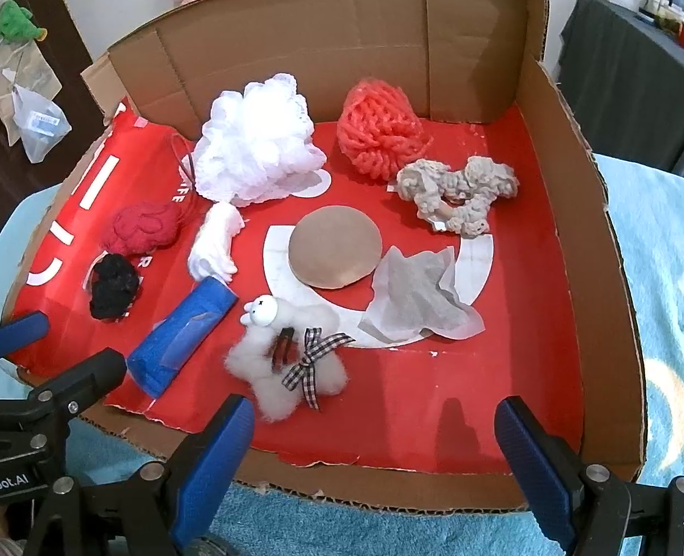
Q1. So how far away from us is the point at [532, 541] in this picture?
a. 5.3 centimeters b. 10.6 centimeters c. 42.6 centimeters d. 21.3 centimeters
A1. b.

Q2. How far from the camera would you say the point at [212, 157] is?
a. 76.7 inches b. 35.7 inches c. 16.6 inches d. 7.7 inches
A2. d.

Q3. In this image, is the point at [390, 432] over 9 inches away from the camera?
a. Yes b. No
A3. b.

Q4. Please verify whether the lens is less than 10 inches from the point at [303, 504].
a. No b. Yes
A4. b.

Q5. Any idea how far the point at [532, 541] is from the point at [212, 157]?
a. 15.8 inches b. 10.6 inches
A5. b.

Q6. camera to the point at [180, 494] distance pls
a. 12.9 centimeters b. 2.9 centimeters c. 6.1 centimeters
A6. c.

